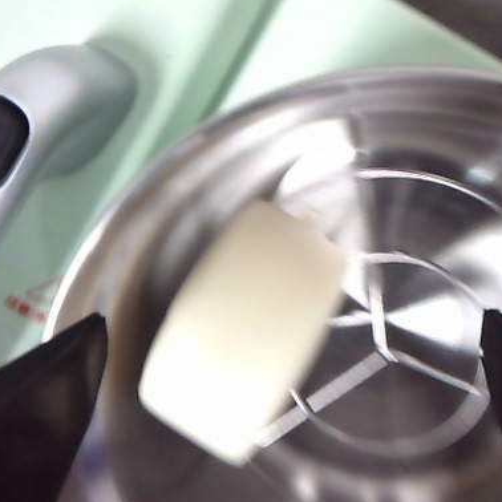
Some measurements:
Tell me the actual length of the smooth bun. Measure in inches. Tell me briefly. -> 2 inches, roughly.
what is distance of the smooth bun to the camera
Measure in inches. Tell me briefly. -> Close to 5 inches.
Does the width of the smooth bun exceed 0.6 inches? -> yes
